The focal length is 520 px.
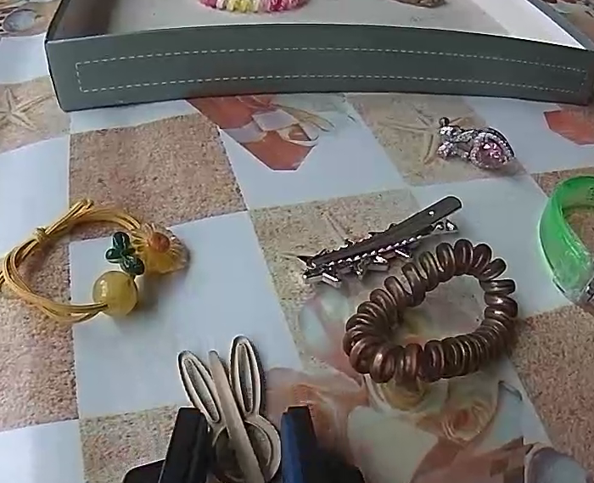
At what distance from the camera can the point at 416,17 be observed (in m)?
0.314

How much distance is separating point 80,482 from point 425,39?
22.3cm

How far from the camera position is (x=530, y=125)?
247 millimetres

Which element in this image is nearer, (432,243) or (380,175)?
(432,243)

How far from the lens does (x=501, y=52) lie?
0.780 ft

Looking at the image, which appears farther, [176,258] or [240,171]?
[240,171]

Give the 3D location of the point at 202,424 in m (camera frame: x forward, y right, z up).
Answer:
(0.108, -0.020, -0.040)

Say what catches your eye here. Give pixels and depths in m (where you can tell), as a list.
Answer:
- yellow hair tie (92, 265)
- silver clip (380, 244): 0.169 m
- pink brooch (478, 146): 0.207 m
- brown coil hair tie (431, 333)
- grey tray (325, 78): 0.235 m
- pale wooden rabbit-ear hair clip (232, 388): 0.135 m

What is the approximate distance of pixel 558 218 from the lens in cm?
17.4

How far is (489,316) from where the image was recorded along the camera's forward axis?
5.99 inches

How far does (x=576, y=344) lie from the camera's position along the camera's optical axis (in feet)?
0.512

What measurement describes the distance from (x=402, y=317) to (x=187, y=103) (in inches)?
5.43

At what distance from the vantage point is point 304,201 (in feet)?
0.621

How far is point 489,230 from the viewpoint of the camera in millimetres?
189

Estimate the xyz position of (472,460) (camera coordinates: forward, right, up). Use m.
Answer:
(0.127, 0.048, -0.057)

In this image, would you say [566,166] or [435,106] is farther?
[435,106]

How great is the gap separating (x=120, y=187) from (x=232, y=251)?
54mm

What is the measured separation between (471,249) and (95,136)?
0.512ft
